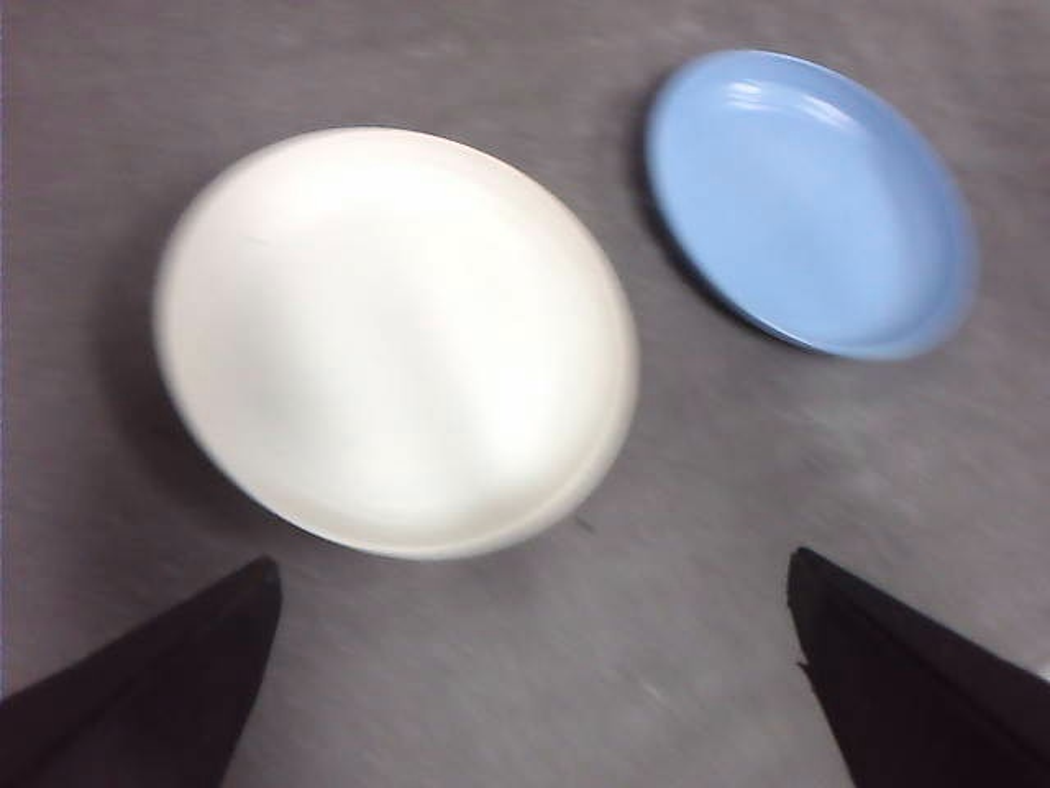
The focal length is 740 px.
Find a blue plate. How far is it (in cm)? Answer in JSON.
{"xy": [808, 201], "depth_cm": 45.2}
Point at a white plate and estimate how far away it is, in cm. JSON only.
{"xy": [396, 332], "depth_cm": 35.0}
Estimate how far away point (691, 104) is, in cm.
44.1
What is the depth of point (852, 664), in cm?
10.1
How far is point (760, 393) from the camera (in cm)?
39.6
